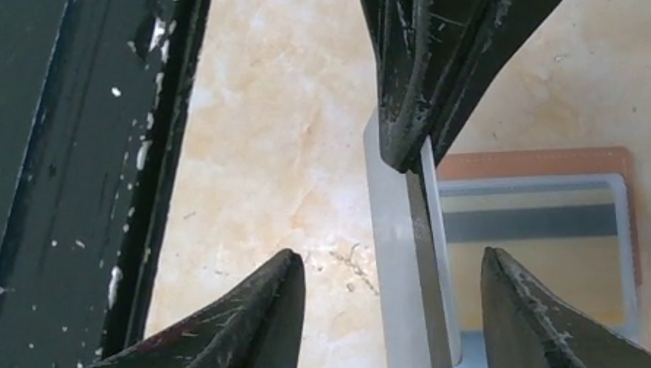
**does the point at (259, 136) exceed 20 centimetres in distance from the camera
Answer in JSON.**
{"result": true}

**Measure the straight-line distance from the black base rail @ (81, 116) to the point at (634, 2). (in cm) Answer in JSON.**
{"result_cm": 27.4}

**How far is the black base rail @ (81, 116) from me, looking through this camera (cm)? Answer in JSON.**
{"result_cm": 33.7}

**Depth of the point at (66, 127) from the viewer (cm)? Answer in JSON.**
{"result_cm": 33.7}

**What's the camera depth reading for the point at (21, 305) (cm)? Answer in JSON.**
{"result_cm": 31.7}

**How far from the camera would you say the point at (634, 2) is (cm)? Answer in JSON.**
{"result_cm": 27.0}

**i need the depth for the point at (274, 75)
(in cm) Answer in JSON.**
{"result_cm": 31.4}

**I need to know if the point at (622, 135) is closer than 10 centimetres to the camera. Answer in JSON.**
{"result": false}

